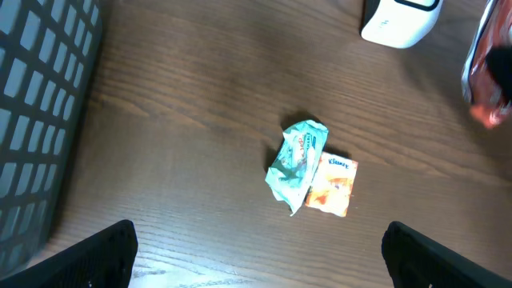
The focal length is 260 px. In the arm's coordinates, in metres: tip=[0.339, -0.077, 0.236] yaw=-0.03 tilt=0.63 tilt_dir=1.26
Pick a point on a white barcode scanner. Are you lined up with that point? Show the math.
White barcode scanner: at (398, 20)
Spot straight below the gripper: (218, 198)
Gap right in the image ≈ 0.236 m
Gap up in the image ≈ 0.244 m
Image right, in the arm's axes = (cos(yaw), sin(yaw)) = (cos(-0.03), sin(-0.03)) = (1.000, -0.030)
Image up, in the arm's axes = (-sin(yaw), cos(yaw)) = (0.030, 1.000)
Move = gap right * image right + gap up * image up = 0.236 * (1.000, -0.030) + 0.244 * (0.030, 1.000) = (0.243, 0.237) m
Target = tip + move = (0.339, -0.077) + (0.243, 0.237) = (0.582, 0.160) m
Length of the move = sqrt(0.243^2 + 0.237^2) = 0.339 m
Lined up (within 0.02 m)? 0.339 >= 0.02, so no
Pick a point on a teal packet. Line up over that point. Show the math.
Teal packet: at (289, 179)
Spot straight below the gripper: (218, 198)
Gap right in the image ≈ 0.081 m
Gap up in the image ≈ 0.024 m
Image right, in the arm's axes = (cos(yaw), sin(yaw)) = (cos(-0.03), sin(-0.03)) = (1.000, -0.030)
Image up, in the arm's axes = (-sin(yaw), cos(yaw)) = (0.030, 1.000)
Move = gap right * image right + gap up * image up = 0.081 * (1.000, -0.030) + 0.024 * (0.030, 1.000) = (0.082, 0.022) m
Target = tip + move = (0.339, -0.077) + (0.082, 0.022) = (0.421, -0.055) m
Length of the move = sqrt(0.082^2 + 0.022^2) = 0.085 m
Already lined up (within 0.02 m)? 0.085 >= 0.02, so no
